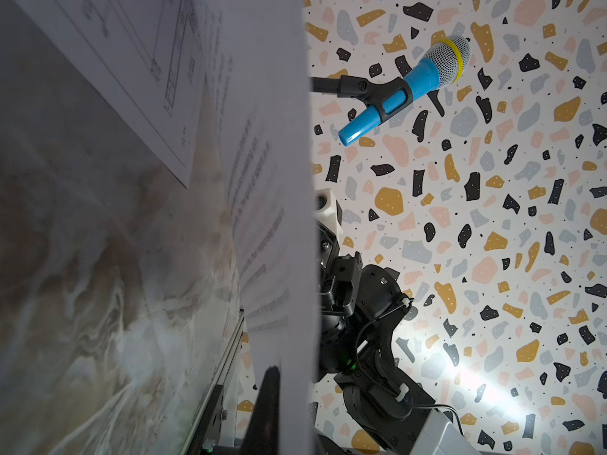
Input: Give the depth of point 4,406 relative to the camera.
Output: 2.3 in
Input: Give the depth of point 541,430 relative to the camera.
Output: 25.3 in
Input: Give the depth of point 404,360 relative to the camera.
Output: 23.1 in
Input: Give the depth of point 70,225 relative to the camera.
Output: 3.0 in
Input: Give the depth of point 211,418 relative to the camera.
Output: 10.0 in
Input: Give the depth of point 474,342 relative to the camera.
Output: 23.9 in
